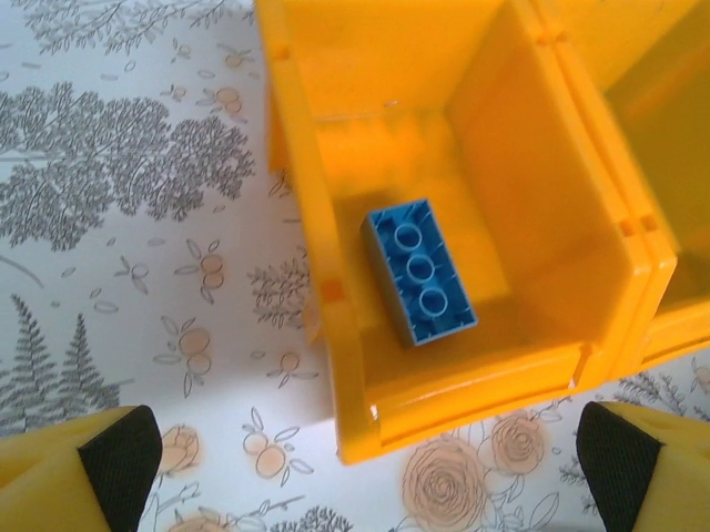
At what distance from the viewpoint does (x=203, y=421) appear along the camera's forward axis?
0.597ft

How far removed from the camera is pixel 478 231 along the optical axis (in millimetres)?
234

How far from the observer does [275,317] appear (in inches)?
7.93

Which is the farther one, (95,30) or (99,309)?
(95,30)

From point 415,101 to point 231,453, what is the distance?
20.1 centimetres

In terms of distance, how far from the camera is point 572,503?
0.20 meters

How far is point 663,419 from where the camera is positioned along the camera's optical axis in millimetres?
79

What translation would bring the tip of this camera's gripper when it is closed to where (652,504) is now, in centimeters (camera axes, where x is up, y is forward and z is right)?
(-0.5, -2.3, 4.7)

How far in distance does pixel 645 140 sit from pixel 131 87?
0.991 feet

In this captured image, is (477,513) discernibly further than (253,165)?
No

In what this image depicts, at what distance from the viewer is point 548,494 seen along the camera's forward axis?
0.654 feet

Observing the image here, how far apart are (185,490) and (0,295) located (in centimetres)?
11.4

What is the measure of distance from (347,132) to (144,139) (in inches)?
4.12

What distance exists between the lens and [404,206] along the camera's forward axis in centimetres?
20.3

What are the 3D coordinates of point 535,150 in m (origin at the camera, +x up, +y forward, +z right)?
(0.051, 0.190, 0.078)

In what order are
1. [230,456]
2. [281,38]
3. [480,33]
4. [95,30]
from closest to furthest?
[281,38]
[230,456]
[480,33]
[95,30]

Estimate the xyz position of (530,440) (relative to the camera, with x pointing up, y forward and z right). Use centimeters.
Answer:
(-8.3, 20.6, 8.3)

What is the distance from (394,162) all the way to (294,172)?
0.11 m

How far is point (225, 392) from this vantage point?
0.614ft

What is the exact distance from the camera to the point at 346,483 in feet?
0.61

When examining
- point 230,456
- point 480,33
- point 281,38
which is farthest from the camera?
point 480,33

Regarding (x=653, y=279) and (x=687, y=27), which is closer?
(x=653, y=279)

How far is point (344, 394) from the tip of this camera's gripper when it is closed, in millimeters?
45

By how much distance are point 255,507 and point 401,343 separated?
0.301ft

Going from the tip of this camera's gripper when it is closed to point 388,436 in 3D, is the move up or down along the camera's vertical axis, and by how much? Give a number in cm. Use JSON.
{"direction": "down", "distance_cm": 3.0}

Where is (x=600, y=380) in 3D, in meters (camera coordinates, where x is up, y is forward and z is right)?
(-0.049, 0.185, 0.105)

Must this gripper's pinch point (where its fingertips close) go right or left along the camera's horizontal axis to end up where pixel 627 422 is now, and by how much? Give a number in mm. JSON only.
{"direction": "right", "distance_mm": 47}
